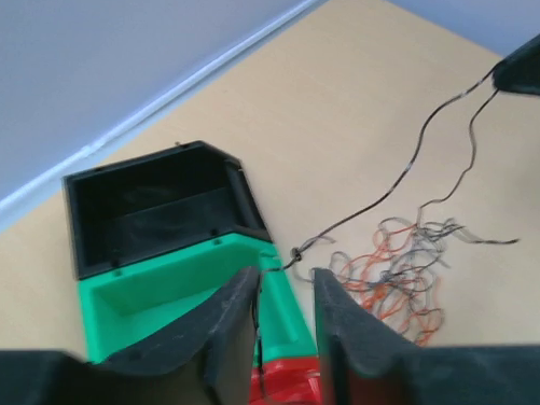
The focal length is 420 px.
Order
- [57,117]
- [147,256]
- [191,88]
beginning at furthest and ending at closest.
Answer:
[191,88] > [57,117] > [147,256]

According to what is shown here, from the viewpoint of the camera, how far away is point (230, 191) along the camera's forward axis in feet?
1.64

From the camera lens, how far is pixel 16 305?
437 mm

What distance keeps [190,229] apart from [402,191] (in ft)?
0.84

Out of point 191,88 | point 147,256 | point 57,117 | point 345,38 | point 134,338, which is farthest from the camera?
point 345,38

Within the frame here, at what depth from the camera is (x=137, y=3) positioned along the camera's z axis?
20.00 inches

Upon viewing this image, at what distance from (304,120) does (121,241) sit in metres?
0.28

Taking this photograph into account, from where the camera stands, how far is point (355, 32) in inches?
26.89

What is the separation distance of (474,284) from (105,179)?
402 millimetres

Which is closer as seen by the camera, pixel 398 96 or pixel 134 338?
pixel 134 338

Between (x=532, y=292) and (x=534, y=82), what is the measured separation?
0.31 m

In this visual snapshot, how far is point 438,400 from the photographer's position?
0.03 meters

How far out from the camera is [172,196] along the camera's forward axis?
1.623ft

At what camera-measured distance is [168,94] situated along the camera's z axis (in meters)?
0.61

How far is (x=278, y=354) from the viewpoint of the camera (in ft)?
1.07

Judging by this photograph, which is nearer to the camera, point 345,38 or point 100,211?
point 100,211

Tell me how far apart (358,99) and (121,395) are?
592 mm

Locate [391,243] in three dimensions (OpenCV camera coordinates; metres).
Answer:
(0.137, 0.047, 0.464)

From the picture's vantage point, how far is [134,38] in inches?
20.89

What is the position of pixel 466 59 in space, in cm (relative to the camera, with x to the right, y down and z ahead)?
(30.3, -22.1, 64.1)

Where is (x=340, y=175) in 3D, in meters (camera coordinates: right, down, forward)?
(0.087, -0.034, 0.520)

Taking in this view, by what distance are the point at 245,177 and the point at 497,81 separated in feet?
1.00
